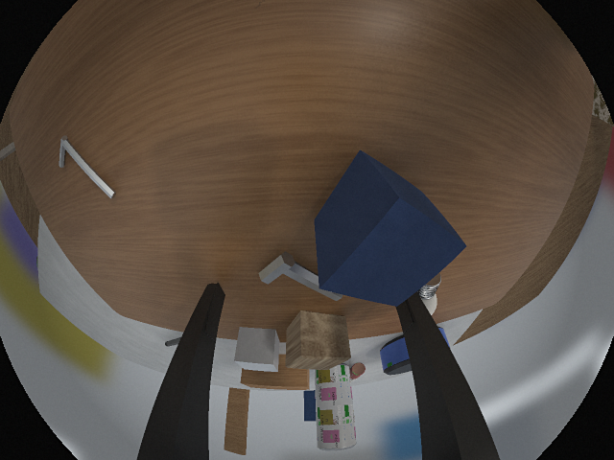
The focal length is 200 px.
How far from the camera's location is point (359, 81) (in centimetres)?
5.1

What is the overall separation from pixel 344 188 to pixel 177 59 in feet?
0.252

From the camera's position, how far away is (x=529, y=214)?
0.273 feet

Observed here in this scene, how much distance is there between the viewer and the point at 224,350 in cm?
21.1

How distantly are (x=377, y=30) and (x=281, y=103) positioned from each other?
42mm

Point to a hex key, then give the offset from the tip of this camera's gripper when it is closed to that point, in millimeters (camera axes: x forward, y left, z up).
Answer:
(295, 272), offset (-17, 6, 13)

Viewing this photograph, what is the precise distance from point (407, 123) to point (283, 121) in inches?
1.71

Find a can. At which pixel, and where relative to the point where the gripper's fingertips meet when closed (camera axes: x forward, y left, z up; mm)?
[334,409], offset (74, -35, -198)

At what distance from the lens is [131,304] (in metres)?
0.148

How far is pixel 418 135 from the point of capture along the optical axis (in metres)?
0.061

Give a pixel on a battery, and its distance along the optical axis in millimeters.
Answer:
[357, 371], 242 millimeters

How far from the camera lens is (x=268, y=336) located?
149 millimetres

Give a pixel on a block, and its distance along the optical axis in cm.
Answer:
(317, 341), 11.6 cm

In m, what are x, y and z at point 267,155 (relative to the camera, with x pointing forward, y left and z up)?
(0.067, 0.014, 0.026)

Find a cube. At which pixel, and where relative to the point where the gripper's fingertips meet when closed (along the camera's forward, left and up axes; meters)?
[257, 349], offset (0.027, 0.040, -0.062)

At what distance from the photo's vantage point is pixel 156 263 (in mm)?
103

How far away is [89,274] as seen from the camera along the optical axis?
0.398 feet

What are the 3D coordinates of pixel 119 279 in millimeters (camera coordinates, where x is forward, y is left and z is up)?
(120, 165, -44)
